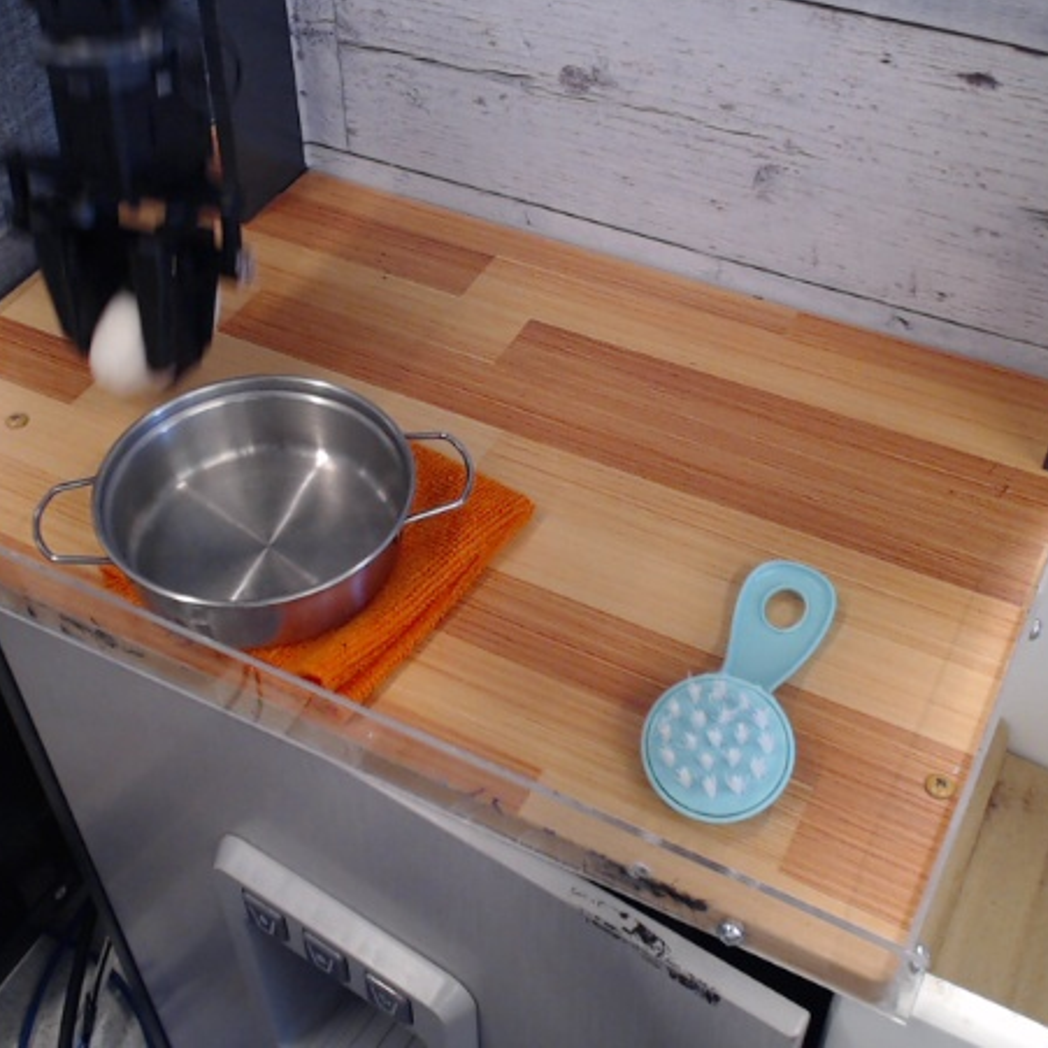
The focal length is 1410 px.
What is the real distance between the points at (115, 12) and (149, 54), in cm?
1.6
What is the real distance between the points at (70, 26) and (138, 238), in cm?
7.0
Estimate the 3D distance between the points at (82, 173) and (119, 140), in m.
0.022
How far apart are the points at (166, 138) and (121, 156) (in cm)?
2.0
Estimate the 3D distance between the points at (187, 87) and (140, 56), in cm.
3.2
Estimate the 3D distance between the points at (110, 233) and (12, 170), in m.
0.045
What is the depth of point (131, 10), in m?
0.428
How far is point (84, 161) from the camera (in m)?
0.454
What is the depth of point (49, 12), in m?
0.426
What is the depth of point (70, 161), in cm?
45.7
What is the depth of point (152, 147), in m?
0.456
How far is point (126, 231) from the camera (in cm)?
47.0
